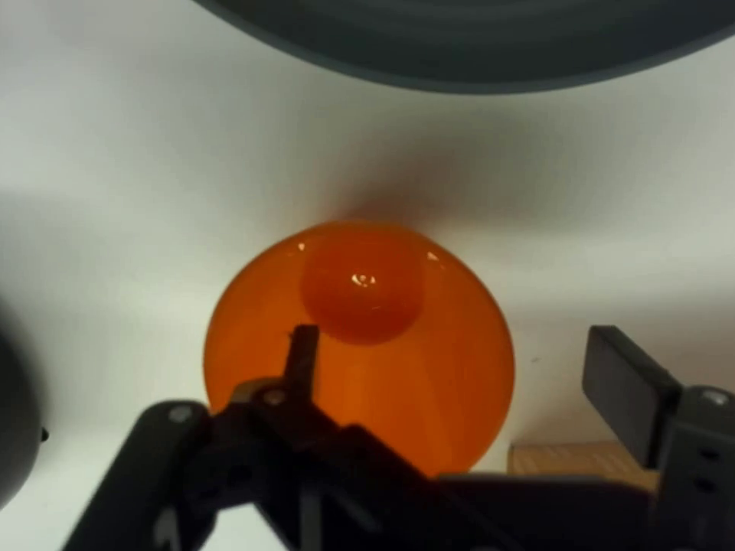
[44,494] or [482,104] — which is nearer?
[482,104]

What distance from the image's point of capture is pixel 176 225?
21.3 cm

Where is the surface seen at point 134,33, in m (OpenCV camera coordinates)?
(-0.082, -0.085, 0.194)

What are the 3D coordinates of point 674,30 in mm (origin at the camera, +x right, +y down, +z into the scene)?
(74, -59, 139)

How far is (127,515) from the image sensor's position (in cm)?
8.4

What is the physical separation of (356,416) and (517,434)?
94 millimetres

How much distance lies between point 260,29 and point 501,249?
120mm

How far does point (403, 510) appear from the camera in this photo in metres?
0.080

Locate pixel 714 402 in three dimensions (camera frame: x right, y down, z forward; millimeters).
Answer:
(71, 26, 119)

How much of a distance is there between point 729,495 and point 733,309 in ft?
0.521

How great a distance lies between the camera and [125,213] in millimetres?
212

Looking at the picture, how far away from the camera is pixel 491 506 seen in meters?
0.089

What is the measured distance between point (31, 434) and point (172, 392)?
56 mm

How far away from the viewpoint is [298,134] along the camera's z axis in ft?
0.664

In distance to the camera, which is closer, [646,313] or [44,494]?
[646,313]

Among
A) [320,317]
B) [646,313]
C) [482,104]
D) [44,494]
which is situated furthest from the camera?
[44,494]

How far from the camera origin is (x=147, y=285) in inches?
8.65

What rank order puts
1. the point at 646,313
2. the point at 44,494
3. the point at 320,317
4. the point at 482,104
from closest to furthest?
the point at 320,317
the point at 482,104
the point at 646,313
the point at 44,494

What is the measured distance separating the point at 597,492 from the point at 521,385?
137 millimetres

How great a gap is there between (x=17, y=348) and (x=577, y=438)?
0.236 metres

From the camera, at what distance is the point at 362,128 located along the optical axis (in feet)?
0.662

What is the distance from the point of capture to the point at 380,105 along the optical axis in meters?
0.199

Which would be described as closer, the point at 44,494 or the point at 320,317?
the point at 320,317
